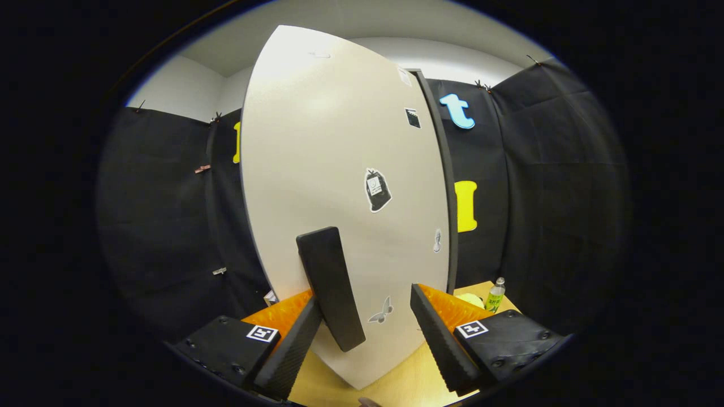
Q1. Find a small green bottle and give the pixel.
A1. 495,295

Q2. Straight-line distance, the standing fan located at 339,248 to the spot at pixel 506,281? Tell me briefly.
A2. I don't see a standing fan.

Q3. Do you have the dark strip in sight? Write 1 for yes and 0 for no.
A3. 1

